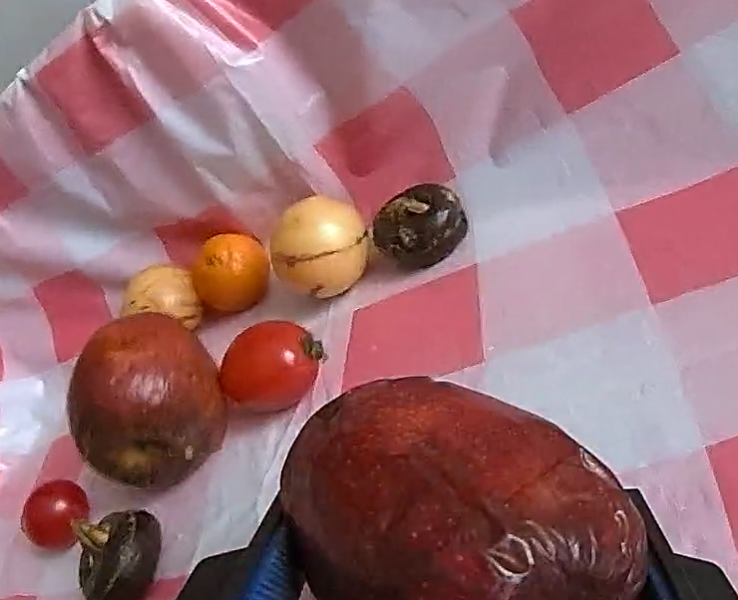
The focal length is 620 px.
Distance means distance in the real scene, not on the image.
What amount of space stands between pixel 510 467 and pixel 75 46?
0.927 ft

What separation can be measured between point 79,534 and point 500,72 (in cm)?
25.8

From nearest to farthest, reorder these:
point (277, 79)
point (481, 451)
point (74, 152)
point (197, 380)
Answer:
point (481, 451), point (197, 380), point (277, 79), point (74, 152)

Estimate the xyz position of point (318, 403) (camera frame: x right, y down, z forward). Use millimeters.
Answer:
(-19, 38, 228)

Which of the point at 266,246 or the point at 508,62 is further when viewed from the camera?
the point at 266,246

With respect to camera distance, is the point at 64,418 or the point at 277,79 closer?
the point at 277,79

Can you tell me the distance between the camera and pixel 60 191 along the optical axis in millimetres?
316

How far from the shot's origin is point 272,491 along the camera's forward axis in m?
0.206

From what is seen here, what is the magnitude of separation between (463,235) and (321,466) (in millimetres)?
169

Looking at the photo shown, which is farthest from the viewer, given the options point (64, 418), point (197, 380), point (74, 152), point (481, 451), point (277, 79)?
point (64, 418)

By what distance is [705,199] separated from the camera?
7.78 inches

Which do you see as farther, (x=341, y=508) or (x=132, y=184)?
(x=132, y=184)

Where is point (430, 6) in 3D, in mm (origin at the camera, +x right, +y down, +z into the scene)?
(22, -126, 241)

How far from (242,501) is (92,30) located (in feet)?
0.728

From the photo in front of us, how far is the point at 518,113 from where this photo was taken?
0.846 feet

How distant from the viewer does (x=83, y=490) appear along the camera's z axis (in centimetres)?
25.8

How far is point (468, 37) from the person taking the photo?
0.250m

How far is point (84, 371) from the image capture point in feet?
0.750

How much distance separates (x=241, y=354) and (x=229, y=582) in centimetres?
15.1

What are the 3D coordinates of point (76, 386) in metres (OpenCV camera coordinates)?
(-0.120, 0.032, 0.230)

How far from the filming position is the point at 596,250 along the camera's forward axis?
210mm

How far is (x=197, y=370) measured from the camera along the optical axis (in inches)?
9.45

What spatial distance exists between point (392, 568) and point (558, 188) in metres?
0.199
